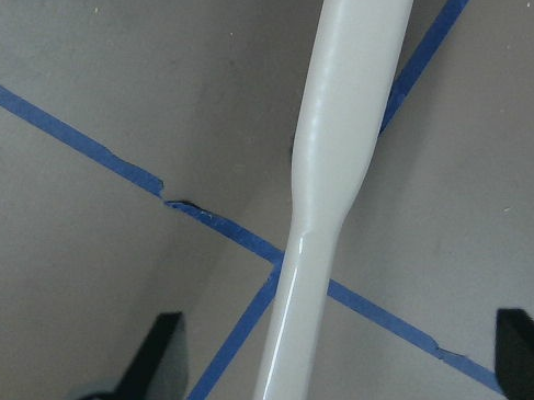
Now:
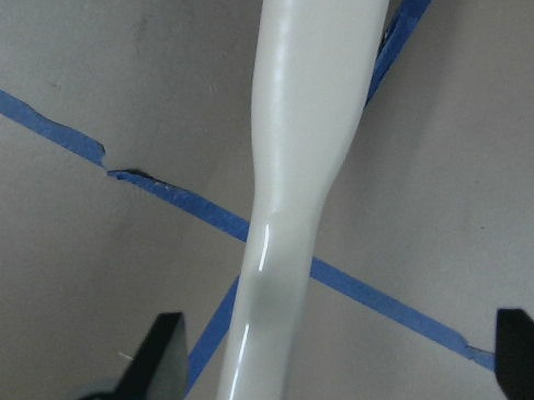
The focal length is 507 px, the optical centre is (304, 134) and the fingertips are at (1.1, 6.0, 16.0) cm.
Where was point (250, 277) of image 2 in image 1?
[287, 281]
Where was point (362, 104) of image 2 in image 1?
[373, 148]
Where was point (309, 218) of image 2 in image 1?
[332, 236]
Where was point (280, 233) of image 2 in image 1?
[310, 248]
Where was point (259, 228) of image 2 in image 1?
[295, 243]
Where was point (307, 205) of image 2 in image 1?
[331, 226]
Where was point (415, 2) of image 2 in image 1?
[403, 83]
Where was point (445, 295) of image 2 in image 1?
[422, 306]
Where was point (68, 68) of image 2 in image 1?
[141, 121]
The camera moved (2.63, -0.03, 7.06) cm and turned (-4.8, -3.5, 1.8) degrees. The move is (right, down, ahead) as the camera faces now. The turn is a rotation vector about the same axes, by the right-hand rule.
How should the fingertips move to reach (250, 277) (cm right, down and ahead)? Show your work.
Same point in image 1: (287, 281)
Lens distortion: small
Without the rotation = (287, 281) rotated by (4.8, 3.5, -1.8) degrees = (322, 236)
Parallax in x = 322 − 250 = 72 px
Pixels from centre = 322 − 304 = 18 px
Depth = (focal length × move right − pixels from centre × move ahead) ÷ parallax = (507 × 2.63 − 18 × 7.06) ÷ 72 = (1333.41 − 127.08) ÷ 72 = 1206.33 ÷ 72 = 16.8 cm
Right of the camera = (x − centre x) × depth ÷ focal length = (250 − 304) × 16.8 ÷ 507 = -1.8 cm
Down from the camera = (y − centre y) × depth ÷ focal length = (277 − 134) × 16.8 ÷ 507 = 4.7 cm
From the fingertips = (right, down, depth) − fingertips = (-1.8, 4.7, 16.8) − (1.1, 6.0, 16.0) = (-2.9, -1.3, 0.8) cm
Between the fingers? maybe
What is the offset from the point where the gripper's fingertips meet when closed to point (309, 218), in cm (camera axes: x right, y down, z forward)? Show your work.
Same point in image 1: (332, 236)
Lens distortion: small
Without the rotation = (332, 236) rotated by (4.8, 3.5, -1.8) degrees = (365, 191)
Parallax in x = 365 − 309 = 56 px
Pixels from centre = 365 − 304 = 61 px
Depth = (focal length × move right − pixels from centre × move ahead) ÷ parallax = (507 × 2.63 − 61 × 7.06) ÷ 56 = (1333.41 − 430.66) ÷ 56 = 902.75 ÷ 56 = 16.1 cm
Right of the camera = (x − centre x) × depth ÷ focal length = (309 − 304) × 16.1 ÷ 507 = 0.2 cm
Down from the camera = (y − centre y) × depth ÷ focal length = (218 − 134) × 16.1 ÷ 507 = 2.7 cm
From the fingertips = (right, down, depth) − fingertips = (0.2, 2.7, 16.1) − (1.1, 6.0, 16.0) = (-0.9, -3.3, 0.1) cm
Between the fingers? no
